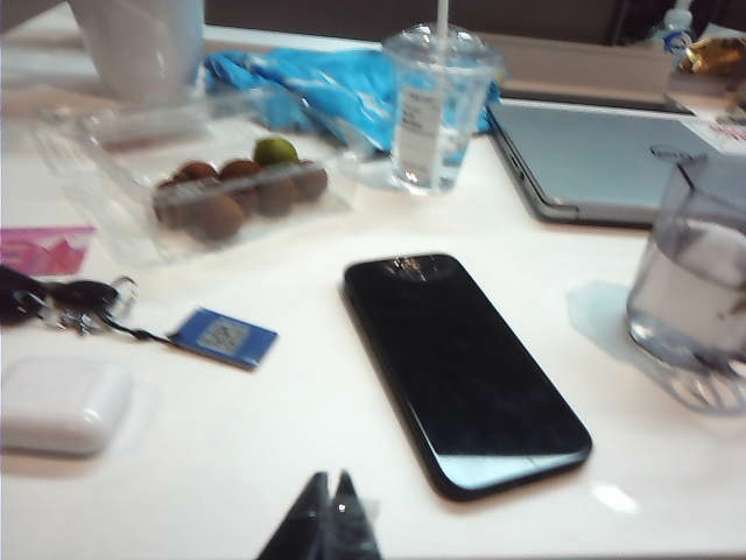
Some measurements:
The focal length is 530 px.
lateral move to align with the fruit box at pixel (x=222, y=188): left: 8.8 cm
the black phone left or right of hand: right
the white earbud case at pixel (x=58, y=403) ahead of fingertips along the gripper's axis: 10.4 cm
the white earbud case side relative to gripper (left/right): left
